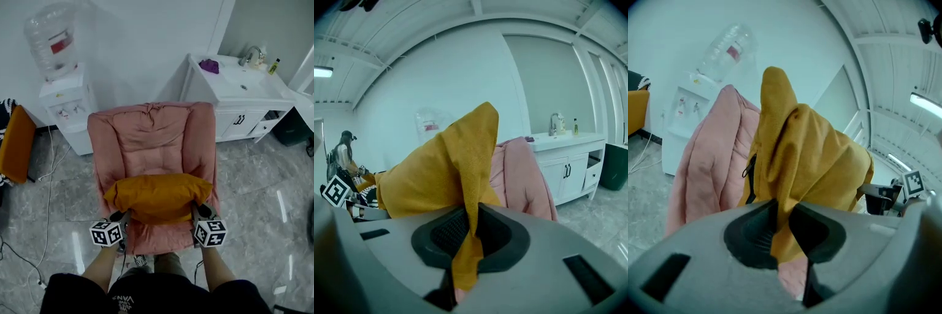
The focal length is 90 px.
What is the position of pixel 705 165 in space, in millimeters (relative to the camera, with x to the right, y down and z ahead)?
(-198, 23, 187)

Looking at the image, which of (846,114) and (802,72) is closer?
(802,72)

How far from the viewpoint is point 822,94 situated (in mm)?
1264

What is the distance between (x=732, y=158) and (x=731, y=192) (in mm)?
135

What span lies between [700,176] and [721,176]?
0.086 metres

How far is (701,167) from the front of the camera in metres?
0.177

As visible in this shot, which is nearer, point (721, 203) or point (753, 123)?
point (721, 203)

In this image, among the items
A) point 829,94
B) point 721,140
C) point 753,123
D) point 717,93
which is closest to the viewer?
point 721,140

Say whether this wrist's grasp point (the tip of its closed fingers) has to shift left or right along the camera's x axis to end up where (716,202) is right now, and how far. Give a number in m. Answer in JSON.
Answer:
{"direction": "left", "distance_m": 0.190}

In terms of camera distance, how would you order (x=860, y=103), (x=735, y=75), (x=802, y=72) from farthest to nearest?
(x=860, y=103), (x=802, y=72), (x=735, y=75)

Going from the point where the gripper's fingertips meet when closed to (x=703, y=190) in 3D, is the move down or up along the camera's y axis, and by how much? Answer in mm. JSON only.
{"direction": "down", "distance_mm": 30}

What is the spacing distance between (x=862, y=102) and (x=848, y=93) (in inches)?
30.60

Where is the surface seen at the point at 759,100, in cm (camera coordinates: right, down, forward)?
(-27.2, -61.0, 87.9)

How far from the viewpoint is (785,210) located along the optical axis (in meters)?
0.088

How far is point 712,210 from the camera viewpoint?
0.559 feet

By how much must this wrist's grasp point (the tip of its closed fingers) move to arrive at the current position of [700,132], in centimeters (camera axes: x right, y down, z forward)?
(-22.6, -11.2, 7.3)

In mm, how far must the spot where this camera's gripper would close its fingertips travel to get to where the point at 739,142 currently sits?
342

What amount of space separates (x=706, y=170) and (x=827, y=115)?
1882 millimetres

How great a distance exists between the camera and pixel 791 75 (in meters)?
0.851

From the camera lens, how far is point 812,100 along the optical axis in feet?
3.804

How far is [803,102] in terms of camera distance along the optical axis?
1118 millimetres

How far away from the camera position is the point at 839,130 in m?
2.069

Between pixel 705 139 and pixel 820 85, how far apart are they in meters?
1.485

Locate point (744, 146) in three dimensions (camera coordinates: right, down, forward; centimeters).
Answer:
(-17.7, -4.4, 38.1)

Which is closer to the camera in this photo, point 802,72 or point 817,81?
point 802,72

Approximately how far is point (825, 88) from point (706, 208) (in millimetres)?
1679

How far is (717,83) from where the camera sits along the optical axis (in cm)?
47.4
